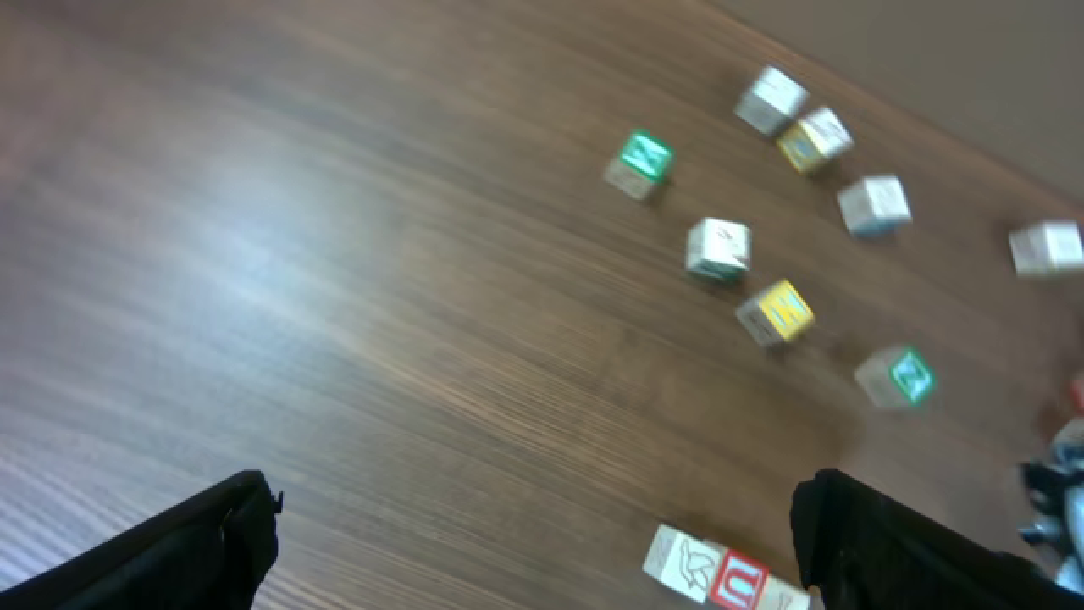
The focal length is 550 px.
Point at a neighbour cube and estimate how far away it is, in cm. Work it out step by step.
Pixel: (637, 168)
Endpoints: (623, 190), (659, 141)
Size in the image = √((659 - 623)² + (190 - 141)²) = 61 px
Real size ≈ 4.0 cm
Depth = focal length · real size / size in the image = 550 · 4.0 / 61 = 36.1 cm
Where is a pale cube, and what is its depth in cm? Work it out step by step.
Pixel: (773, 100)
Endpoints: (752, 88), (793, 118)
Size in the image = √((793 - 752)² + (118 - 88)²) = 51 px
Real size ≈ 3.7 cm
Depth = focal length · real size / size in the image = 550 · 3.7 / 51 = 39.9 cm
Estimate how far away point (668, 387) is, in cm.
36.7
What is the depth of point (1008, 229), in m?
0.45
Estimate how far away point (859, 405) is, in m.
0.39
